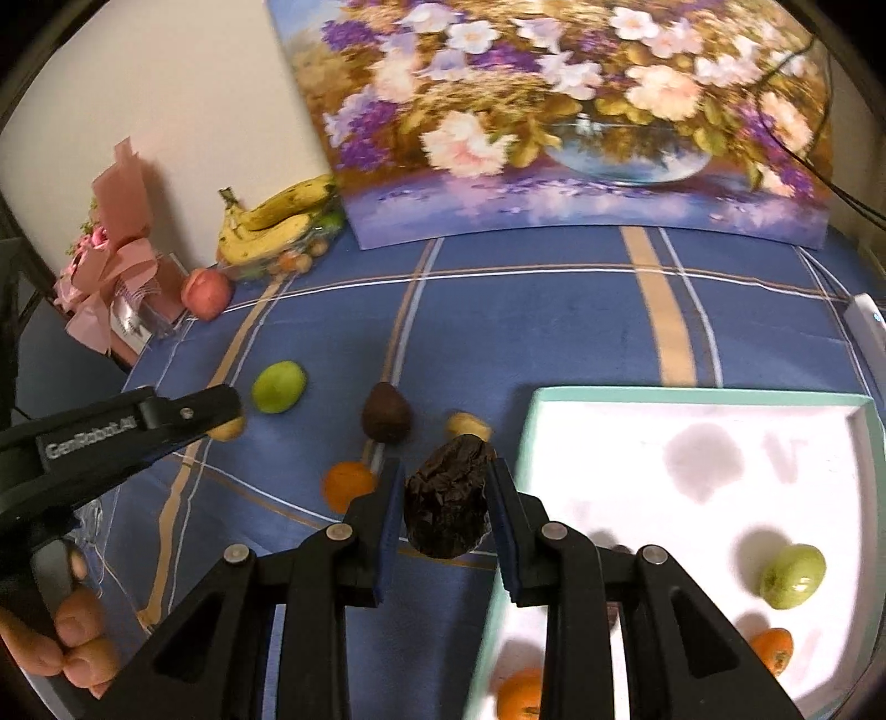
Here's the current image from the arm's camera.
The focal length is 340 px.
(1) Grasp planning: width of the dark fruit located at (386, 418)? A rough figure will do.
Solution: 34 millimetres.
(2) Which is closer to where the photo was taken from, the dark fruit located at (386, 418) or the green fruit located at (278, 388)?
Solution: The dark fruit.
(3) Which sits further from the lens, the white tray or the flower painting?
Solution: The flower painting.
